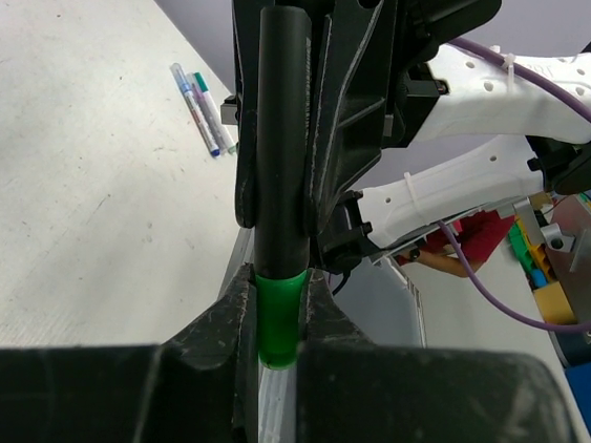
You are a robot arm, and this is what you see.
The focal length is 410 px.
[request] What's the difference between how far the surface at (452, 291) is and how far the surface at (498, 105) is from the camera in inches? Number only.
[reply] 78.8
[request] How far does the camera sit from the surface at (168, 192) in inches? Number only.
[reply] 18.0
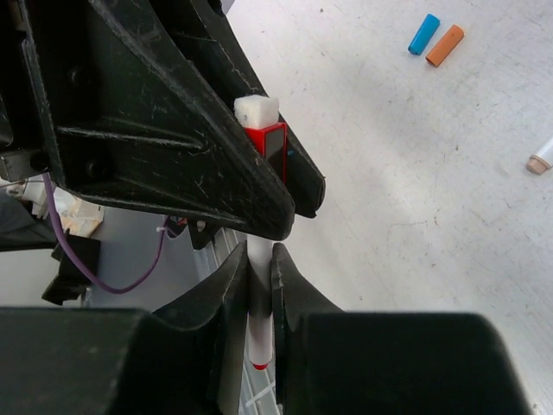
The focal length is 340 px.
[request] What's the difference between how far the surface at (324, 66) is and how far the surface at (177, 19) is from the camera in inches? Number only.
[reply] 11.0
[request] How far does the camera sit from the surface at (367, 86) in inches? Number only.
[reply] 13.0
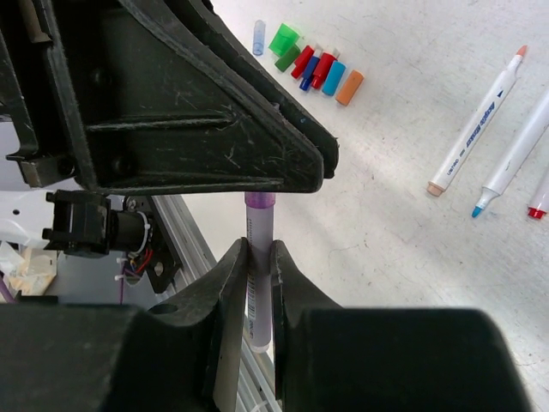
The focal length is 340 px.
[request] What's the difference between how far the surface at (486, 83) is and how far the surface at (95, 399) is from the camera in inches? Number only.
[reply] 8.2
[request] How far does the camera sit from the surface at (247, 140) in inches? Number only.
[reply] 4.3
